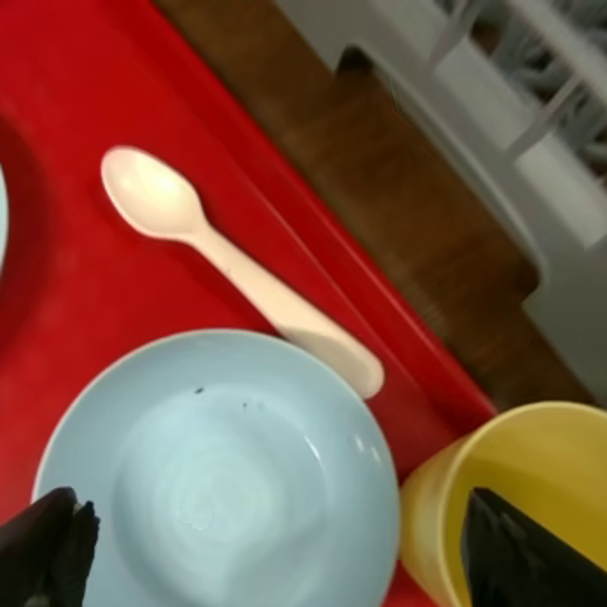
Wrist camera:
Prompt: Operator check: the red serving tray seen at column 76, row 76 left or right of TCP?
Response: left

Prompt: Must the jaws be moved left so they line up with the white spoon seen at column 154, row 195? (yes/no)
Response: yes

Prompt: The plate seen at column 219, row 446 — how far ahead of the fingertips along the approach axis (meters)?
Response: ~0.11 meters

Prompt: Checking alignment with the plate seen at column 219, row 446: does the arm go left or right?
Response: left

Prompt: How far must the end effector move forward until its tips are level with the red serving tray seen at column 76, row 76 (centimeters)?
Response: ~24 centimeters

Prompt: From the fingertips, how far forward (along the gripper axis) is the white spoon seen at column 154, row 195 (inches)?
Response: ~7 inches

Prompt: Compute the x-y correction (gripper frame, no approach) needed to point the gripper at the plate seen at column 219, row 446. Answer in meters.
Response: left: 0.02 meters, down: 0.08 meters

